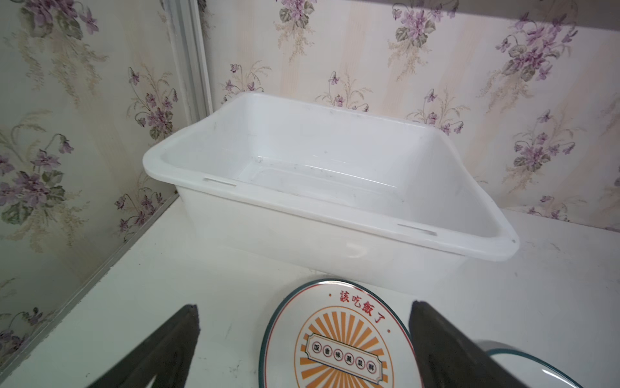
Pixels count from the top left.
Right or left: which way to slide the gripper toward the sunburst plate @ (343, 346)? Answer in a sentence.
Relative to the end effector, the sunburst plate @ (343, 346) falls on the right.
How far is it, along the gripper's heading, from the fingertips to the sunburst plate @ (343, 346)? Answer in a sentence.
The forward offset of the sunburst plate @ (343, 346) from the gripper's fingertips along the gripper's pointing direction is 9.0 centimeters.
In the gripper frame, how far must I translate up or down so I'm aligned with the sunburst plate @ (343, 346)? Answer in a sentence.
Relative to where the jaws point in the wrist view, the sunburst plate @ (343, 346) is 17.9 centimeters down.
